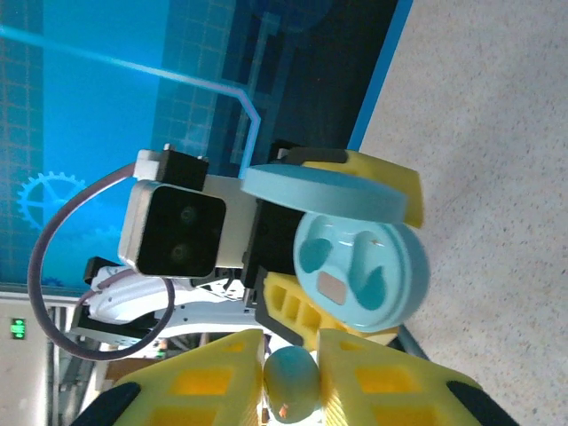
Operator: how far apart the open case at (359,271) and the light blue earbud at (293,382)
Robot: About 48 mm
Operator: So how far away from us is the light blue earbud at (293,382) in this picture?
Robot: About 83 mm
Operator: How much farther into the scene does the surface at (357,35) lie than the open case at (359,271)?
Robot: About 576 mm
Operator: What distance separates the surface at (363,140) from the camera?
Robot: About 708 mm
